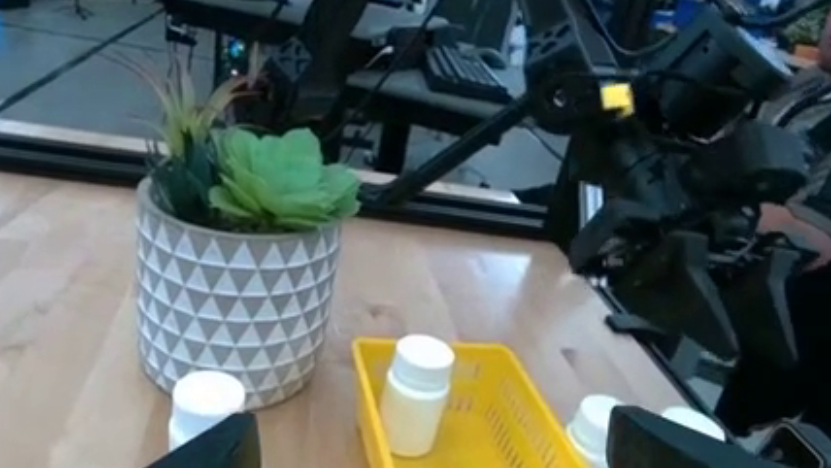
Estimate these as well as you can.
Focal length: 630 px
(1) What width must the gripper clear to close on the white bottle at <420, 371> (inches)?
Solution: 1.5 inches.
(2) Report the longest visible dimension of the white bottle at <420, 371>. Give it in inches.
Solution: 3.1 inches.
